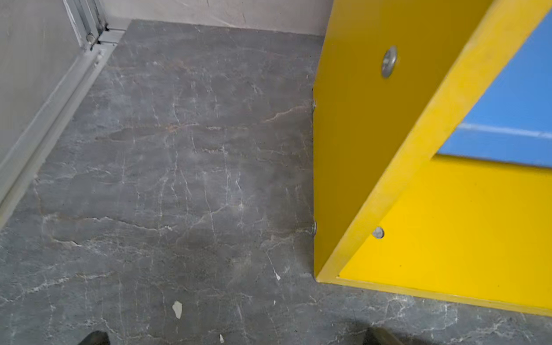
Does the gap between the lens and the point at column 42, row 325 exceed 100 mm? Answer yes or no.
Yes.
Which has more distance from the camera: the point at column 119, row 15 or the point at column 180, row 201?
The point at column 119, row 15.
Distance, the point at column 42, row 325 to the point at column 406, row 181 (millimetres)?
223 mm.
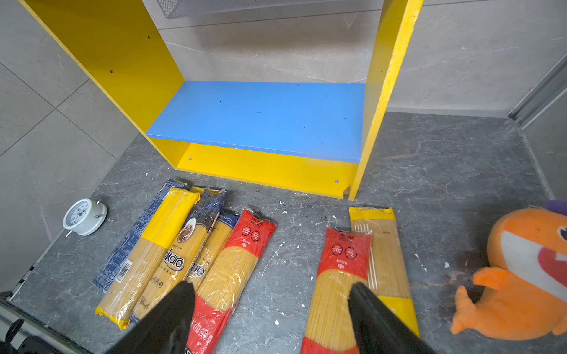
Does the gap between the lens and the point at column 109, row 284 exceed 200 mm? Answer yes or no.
Yes.
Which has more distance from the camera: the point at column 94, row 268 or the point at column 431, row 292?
The point at column 94, row 268.
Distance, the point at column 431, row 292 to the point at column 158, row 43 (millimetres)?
754 mm.
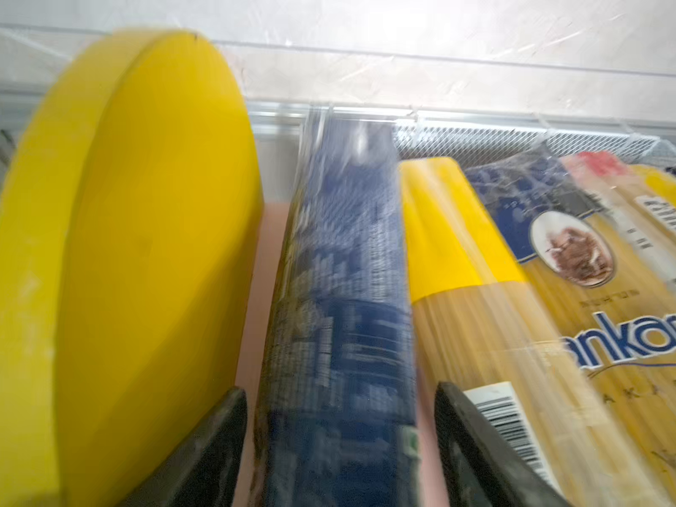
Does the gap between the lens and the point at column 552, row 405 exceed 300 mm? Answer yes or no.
No.
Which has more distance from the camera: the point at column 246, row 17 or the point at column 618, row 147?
The point at column 618, row 147.
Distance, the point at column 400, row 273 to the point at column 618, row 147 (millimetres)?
381 mm.
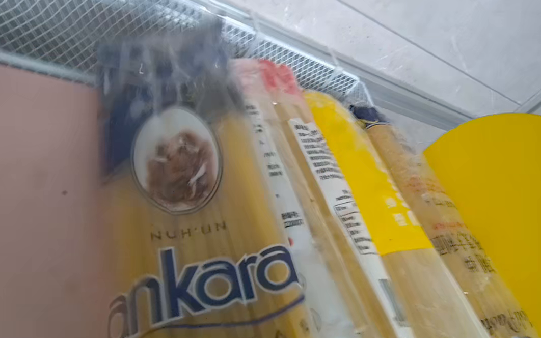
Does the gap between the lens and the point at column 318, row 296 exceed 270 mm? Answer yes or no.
No.
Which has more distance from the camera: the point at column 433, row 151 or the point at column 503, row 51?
The point at column 503, row 51.
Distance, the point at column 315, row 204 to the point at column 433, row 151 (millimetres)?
230 mm.
